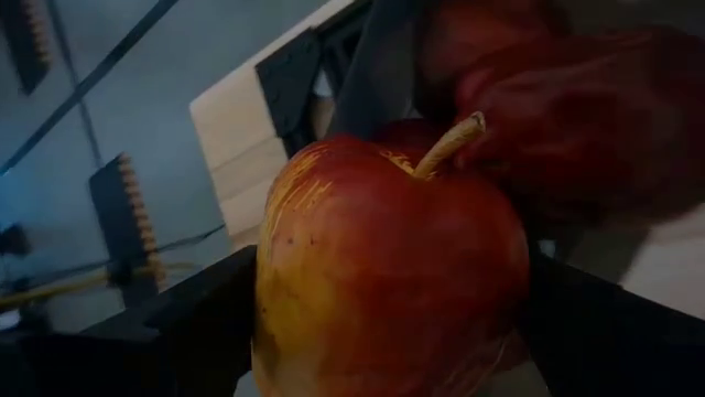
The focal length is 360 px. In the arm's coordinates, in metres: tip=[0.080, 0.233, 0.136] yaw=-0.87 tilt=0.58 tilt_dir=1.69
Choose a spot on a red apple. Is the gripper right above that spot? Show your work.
Red apple: at (384, 254)
Where the gripper would land: (388, 264)
Offset right in the image ~ 0.014 m
Offset up in the image ~ 0.010 m
Image right, in the arm's axes = (cos(yaw), sin(yaw)) = (cos(-0.87), sin(-0.87)) = (0.645, -0.764)
Image up, in the arm's axes = (-sin(yaw), cos(yaw)) = (0.764, 0.645)
Move = offset right * image right + offset up * image up = 0.014 * (0.645, -0.764) + 0.010 * (0.764, 0.645) = (0.017, -0.004) m
New position = tip + move = (0.080, 0.233) + (0.017, -0.004) = (0.097, 0.229) m
Length of the move = sqrt(0.017**2 + (-0.004)**2) = 0.017 m
Lined up (within 0.02 m)? 0.017 < 0.02, so yes
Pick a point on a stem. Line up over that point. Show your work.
Stem: at (451, 143)
Where the gripper would land: (388, 264)
Offset right in the image ~ 0.024 m
Offset up in the image ~ 0.033 m
Image right, in the arm's axes = (cos(yaw), sin(yaw)) = (cos(-0.87), sin(-0.87)) = (0.645, -0.764)
Image up, in the arm's axes = (-sin(yaw), cos(yaw)) = (0.764, 0.645)
Move = offset right * image right + offset up * image up = 0.024 * (0.645, -0.764) + 0.033 * (0.764, 0.645) = (0.041, 0.003) m
New position = tip + move = (0.080, 0.233) + (0.041, 0.003) = (0.121, 0.236) m
Length of the move = sqrt(0.041**2 + 0.003**2) = 0.041 m
Lined up already (within 0.02 m)? 0.041 >= 0.02, so no
